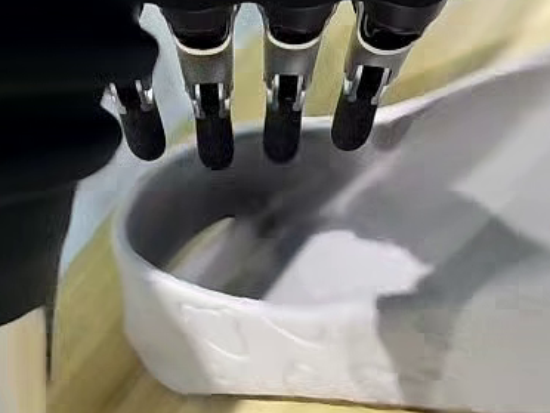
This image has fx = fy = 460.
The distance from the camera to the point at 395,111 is 17.1cm.
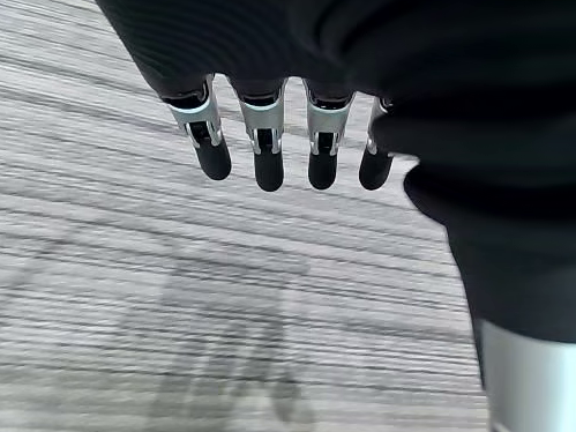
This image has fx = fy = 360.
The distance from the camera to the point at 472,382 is 20.5cm.
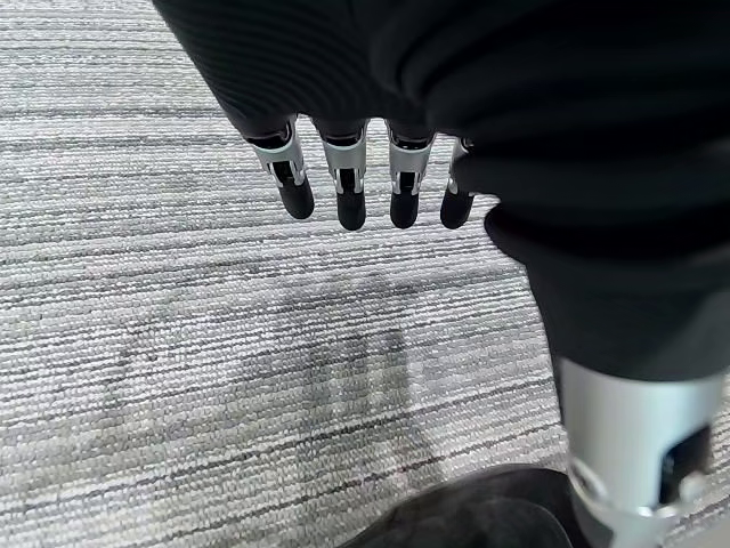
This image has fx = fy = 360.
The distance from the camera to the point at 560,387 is 6.7cm.
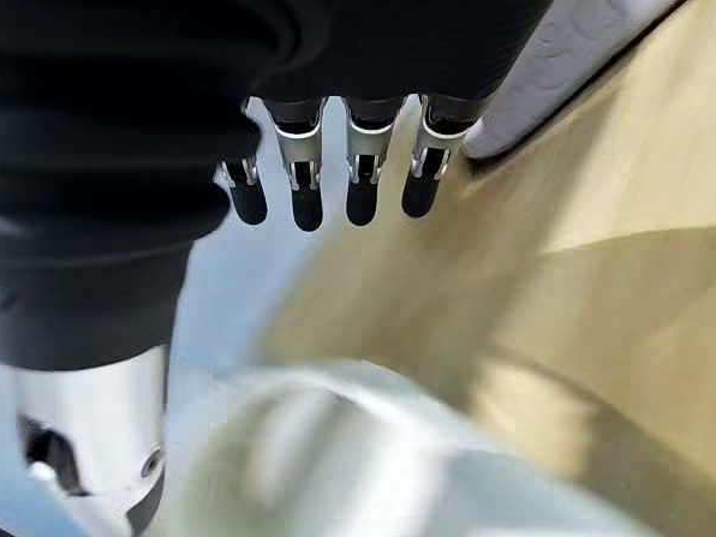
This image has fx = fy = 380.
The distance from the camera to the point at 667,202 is 13.6cm.
